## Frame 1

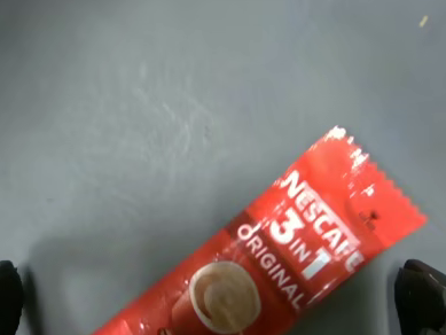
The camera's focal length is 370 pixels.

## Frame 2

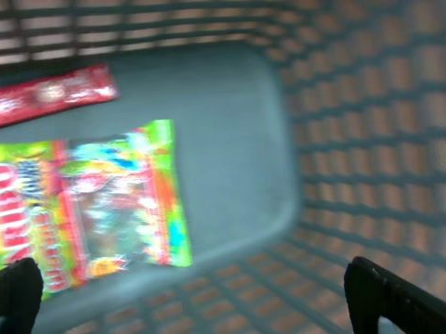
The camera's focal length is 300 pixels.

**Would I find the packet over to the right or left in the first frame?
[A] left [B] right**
B

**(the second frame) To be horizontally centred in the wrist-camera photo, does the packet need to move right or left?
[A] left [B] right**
B

